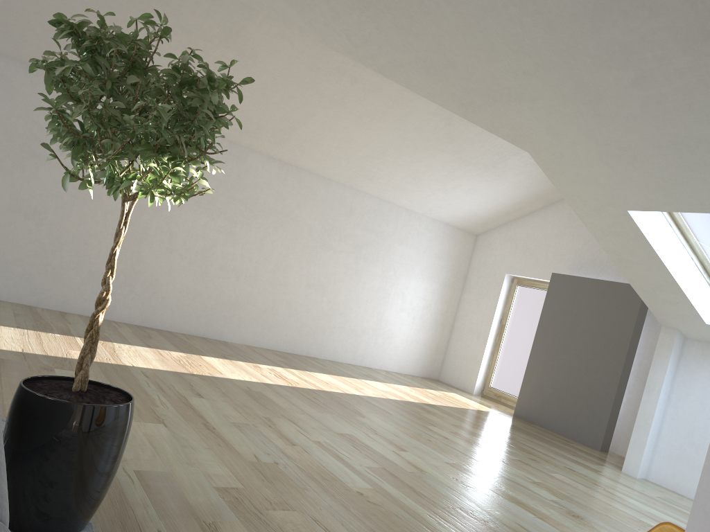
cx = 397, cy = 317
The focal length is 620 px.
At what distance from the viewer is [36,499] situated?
2.25 meters

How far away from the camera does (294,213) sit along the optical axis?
30.4ft

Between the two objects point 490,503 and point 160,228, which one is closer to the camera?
point 490,503

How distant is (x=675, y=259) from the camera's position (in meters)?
5.83

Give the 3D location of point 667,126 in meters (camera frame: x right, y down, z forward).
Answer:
(1.82, -1.29, 4.15)

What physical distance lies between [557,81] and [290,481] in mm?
3276

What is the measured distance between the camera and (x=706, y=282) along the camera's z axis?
6201 millimetres

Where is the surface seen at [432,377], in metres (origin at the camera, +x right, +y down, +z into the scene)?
(0.64, 1.12, 11.32)

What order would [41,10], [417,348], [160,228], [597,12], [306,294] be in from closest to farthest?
[597,12]
[41,10]
[160,228]
[306,294]
[417,348]

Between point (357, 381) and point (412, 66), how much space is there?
4.52 meters

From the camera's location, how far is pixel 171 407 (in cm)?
465

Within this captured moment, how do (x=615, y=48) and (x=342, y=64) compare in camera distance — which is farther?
(x=342, y=64)

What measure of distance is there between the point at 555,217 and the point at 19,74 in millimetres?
7549

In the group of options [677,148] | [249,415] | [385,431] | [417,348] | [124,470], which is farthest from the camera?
[417,348]

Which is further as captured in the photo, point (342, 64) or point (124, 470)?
point (342, 64)

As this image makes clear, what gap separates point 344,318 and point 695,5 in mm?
7430

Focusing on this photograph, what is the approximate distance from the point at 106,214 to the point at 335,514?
6.10 meters

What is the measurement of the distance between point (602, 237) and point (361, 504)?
372 centimetres

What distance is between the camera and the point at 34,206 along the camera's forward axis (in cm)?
741

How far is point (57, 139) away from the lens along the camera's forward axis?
7.72 ft

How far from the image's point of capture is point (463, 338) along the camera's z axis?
1109 centimetres

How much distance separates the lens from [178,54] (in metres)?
6.87

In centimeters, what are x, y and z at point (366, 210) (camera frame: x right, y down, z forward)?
(-50, -172, 995)
